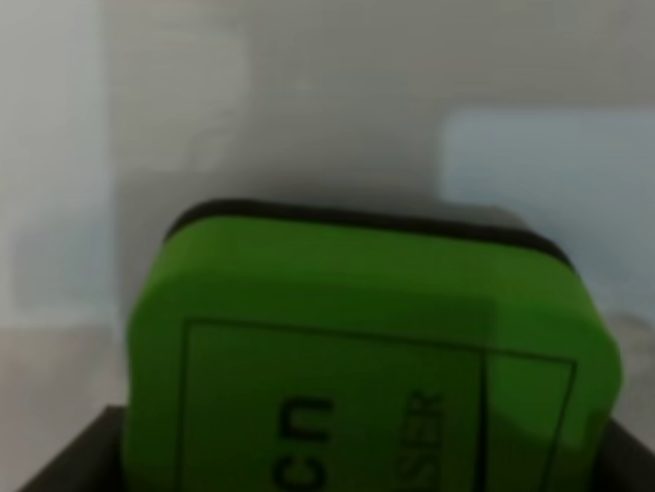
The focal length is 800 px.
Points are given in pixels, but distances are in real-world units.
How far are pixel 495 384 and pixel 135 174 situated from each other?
6.3 cm

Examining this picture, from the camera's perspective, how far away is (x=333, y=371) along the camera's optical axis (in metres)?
0.095

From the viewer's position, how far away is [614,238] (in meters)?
0.129

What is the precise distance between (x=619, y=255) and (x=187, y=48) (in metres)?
0.075

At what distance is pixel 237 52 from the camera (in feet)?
0.386

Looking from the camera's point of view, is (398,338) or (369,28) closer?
(398,338)

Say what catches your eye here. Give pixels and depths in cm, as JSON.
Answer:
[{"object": "eraser", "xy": [362, 410], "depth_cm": 9.7}]

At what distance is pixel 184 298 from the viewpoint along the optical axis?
0.092m

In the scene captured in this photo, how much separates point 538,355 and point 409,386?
1.5 centimetres

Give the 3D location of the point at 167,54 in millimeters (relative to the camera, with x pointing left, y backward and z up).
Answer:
(23, -117, 28)

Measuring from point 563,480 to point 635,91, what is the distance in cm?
5.9

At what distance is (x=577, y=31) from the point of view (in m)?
0.118

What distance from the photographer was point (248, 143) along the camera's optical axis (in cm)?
12.2

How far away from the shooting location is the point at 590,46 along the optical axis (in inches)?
4.69

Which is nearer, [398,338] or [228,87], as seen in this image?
[398,338]

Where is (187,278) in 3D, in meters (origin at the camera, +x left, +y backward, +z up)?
(0.016, -0.092, -0.004)

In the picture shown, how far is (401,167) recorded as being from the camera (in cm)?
12.4
